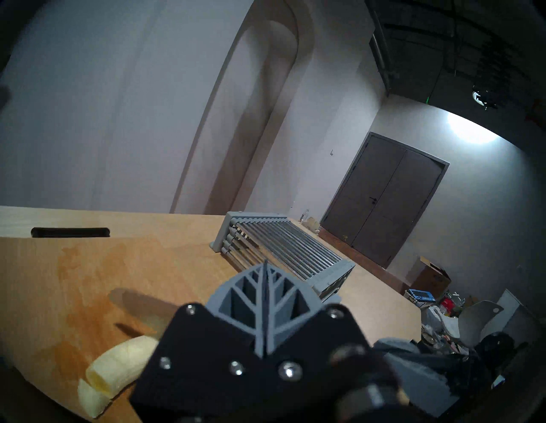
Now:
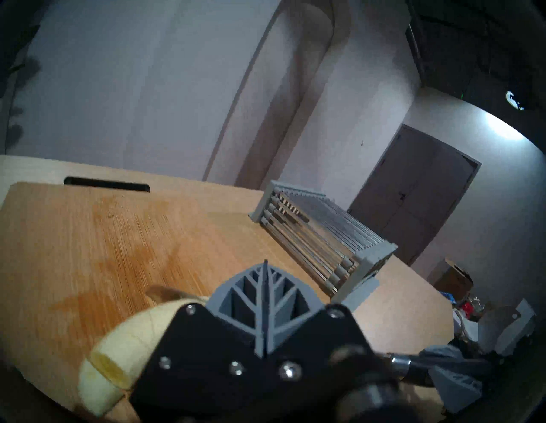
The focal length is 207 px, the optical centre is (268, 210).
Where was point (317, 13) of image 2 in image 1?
[280, 30]
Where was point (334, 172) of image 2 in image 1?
[307, 182]
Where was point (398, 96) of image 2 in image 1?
[364, 105]
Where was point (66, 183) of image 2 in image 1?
[32, 235]
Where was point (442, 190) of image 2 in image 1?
[411, 192]
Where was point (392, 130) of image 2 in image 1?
[360, 138]
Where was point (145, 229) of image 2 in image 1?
[104, 278]
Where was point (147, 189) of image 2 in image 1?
[107, 233]
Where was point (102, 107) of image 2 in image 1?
[69, 134]
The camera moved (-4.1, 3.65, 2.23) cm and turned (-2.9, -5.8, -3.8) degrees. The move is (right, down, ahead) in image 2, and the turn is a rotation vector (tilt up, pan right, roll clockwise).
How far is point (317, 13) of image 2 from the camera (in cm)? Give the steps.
In image 1: (280, 30)
Lens distortion: too large to triangulate
Depth by eye ≈ 148.7 cm
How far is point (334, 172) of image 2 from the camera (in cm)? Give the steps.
In image 1: (307, 182)
Lens distortion: small
Without the rotation = (307, 182) rotated by (2.9, 5.8, 3.8) degrees = (332, 174)
Parallax in x = 332 - 334 = -2 px, too small to triangulate
Depth by eye ≈ 317.1 cm
